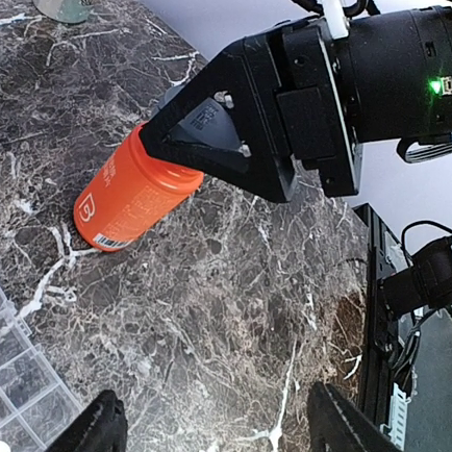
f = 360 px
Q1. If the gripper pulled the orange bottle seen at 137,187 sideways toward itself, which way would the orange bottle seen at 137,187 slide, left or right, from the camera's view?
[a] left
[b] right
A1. b

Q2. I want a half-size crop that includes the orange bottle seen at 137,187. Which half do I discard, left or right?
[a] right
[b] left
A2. a

